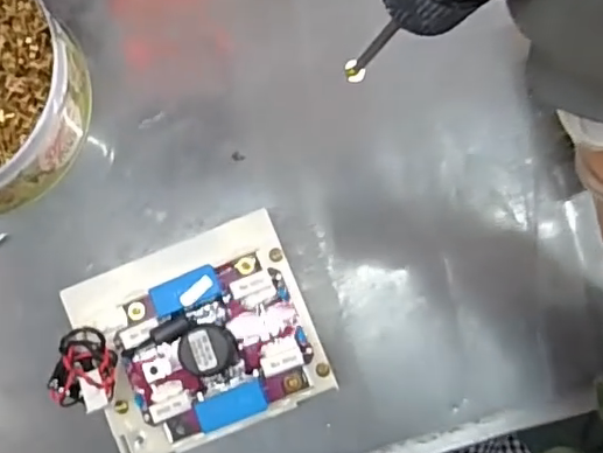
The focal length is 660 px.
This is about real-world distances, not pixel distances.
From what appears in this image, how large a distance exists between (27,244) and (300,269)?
0.171 metres

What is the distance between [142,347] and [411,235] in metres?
0.176

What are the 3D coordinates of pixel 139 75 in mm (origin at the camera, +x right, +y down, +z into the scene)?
(-102, -94, 421)

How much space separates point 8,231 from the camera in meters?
0.405

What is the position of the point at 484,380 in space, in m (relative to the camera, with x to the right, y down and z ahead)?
(0.110, 0.092, 0.400)

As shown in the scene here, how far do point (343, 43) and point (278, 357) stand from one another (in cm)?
19.5

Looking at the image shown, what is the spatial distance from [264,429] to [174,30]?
0.253 m

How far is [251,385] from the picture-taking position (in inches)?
13.18

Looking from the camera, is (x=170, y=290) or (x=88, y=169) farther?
(x=88, y=169)

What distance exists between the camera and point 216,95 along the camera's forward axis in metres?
0.418

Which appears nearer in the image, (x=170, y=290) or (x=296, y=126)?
(x=170, y=290)

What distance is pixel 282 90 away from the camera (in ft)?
1.373

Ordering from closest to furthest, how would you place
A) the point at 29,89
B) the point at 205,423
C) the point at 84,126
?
the point at 205,423, the point at 29,89, the point at 84,126

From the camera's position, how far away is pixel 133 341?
1.155 feet

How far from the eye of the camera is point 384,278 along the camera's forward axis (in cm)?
40.4

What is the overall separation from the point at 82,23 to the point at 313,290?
8.73 inches

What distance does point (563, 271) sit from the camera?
0.408 m

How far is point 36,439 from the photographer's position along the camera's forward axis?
39.2 cm

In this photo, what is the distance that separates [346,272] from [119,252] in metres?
0.142

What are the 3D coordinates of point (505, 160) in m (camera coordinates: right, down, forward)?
(0.122, -0.039, 0.412)

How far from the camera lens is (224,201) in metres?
0.413

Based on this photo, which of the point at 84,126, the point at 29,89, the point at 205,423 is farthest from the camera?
the point at 84,126

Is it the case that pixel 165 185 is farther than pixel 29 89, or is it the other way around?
pixel 165 185
